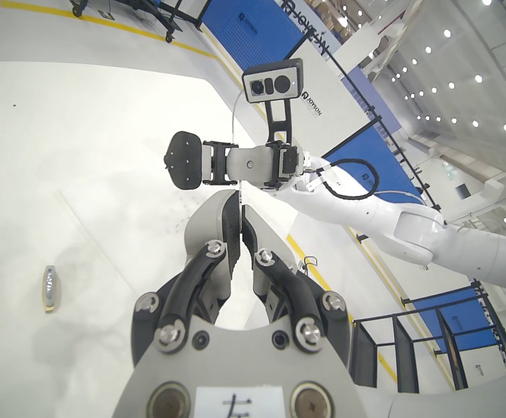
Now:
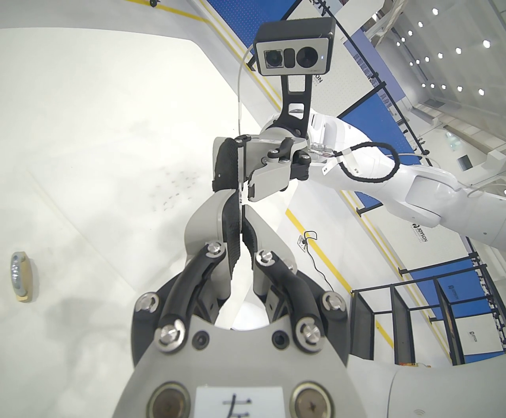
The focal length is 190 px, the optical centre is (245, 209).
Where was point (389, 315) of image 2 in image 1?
[392, 347]
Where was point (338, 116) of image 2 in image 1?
[335, 147]
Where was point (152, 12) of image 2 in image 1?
[168, 48]
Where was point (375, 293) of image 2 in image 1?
[378, 323]
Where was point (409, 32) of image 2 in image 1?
[404, 69]
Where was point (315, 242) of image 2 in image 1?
[315, 268]
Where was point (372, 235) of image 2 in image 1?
[373, 262]
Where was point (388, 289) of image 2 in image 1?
[390, 319]
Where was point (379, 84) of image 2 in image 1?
[375, 117]
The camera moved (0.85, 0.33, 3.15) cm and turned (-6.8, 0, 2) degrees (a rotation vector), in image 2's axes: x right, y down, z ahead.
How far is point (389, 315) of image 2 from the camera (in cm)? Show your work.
In image 1: (392, 347)
Lens distortion: too large to triangulate
Depth ≈ 268.6 cm
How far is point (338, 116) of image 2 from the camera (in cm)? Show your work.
In image 1: (335, 147)
Lens distortion: small
Without the rotation = (335, 147) rotated by (6.8, 0, -2) degrees = (337, 118)
Disparity in y = 118 - 116 = 2 px, too small to triangulate
Depth ≈ 267.0 cm
